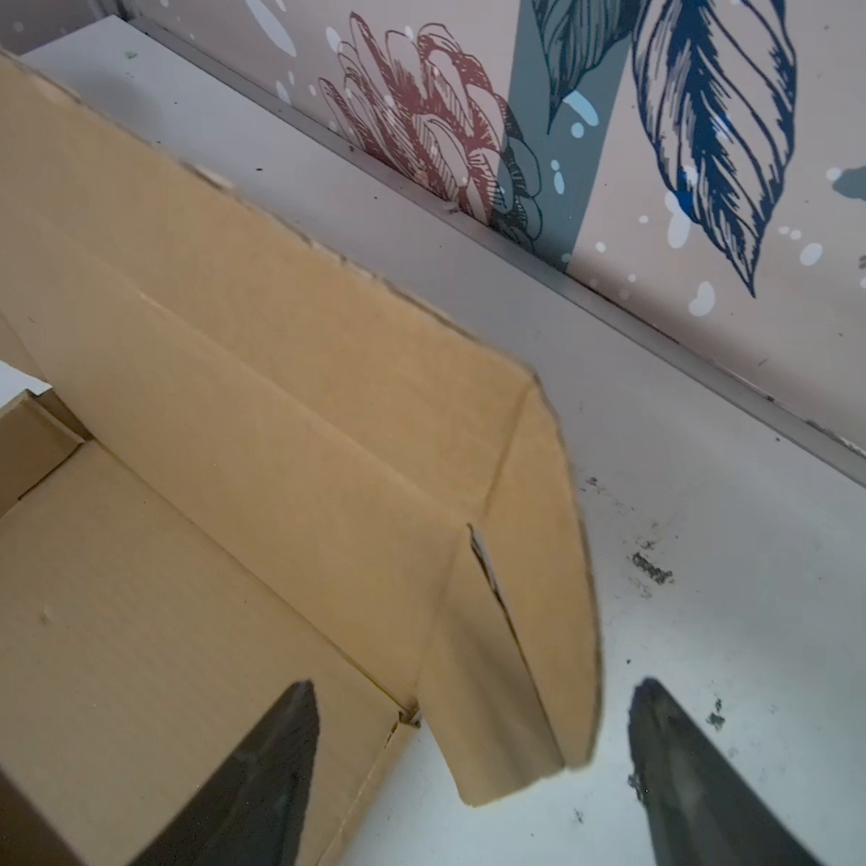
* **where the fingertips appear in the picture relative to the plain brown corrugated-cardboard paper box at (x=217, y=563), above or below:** below
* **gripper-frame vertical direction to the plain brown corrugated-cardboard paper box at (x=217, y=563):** down
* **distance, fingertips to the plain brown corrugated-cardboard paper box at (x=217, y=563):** 25.5 cm
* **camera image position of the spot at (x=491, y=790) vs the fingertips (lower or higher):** lower
